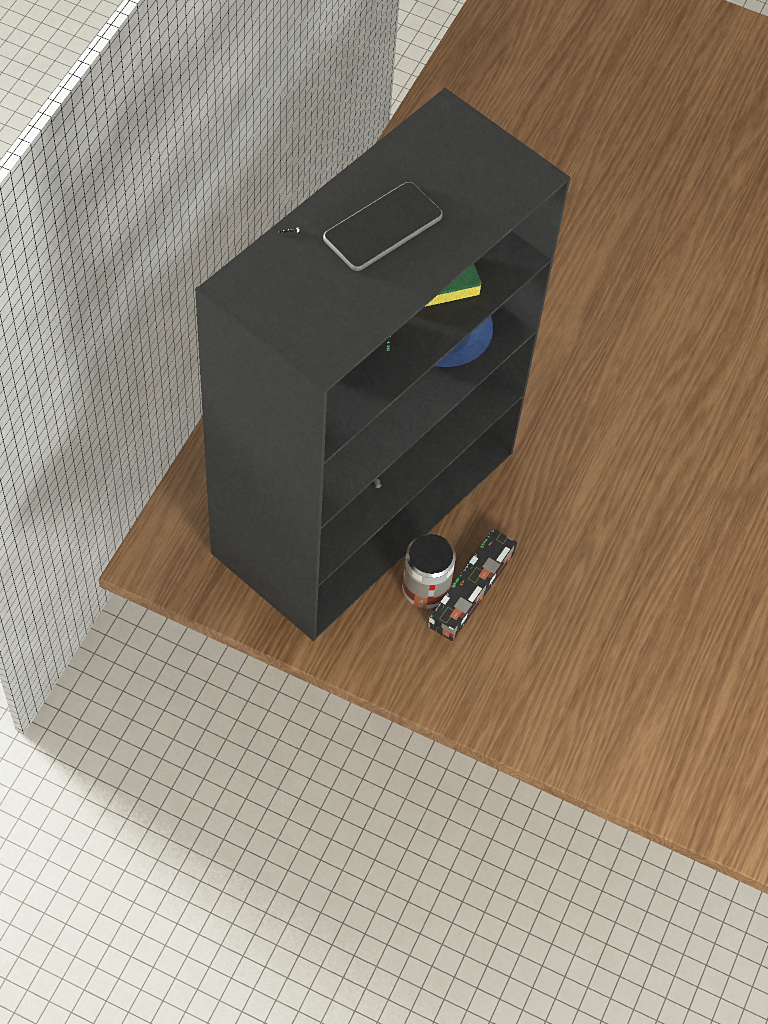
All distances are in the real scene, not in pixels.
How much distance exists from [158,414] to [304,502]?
113.6cm

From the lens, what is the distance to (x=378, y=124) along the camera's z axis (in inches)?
165.83

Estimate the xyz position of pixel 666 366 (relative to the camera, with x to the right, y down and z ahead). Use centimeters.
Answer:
(47.0, -24.2, 313.3)

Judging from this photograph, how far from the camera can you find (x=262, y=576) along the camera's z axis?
2.818 m

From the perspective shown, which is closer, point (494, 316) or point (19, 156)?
point (19, 156)

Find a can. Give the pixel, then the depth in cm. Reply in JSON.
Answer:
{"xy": [428, 570], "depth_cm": 279.2}

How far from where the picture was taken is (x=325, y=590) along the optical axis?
2884mm

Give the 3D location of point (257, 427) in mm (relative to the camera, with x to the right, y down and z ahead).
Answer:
(-166, -111, 2467)

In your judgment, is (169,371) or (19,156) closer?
(19,156)

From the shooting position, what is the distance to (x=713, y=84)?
3453 mm

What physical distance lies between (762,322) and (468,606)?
77.2 centimetres

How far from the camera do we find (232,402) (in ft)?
8.108

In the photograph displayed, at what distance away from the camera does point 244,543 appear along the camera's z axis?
9.123ft

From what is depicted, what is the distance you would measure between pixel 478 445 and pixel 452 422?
190mm

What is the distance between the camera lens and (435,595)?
284.5 cm

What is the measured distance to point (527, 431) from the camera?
120.25 inches

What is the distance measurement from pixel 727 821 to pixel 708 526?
49.3cm

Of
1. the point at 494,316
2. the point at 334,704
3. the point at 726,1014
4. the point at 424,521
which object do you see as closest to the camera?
the point at 494,316
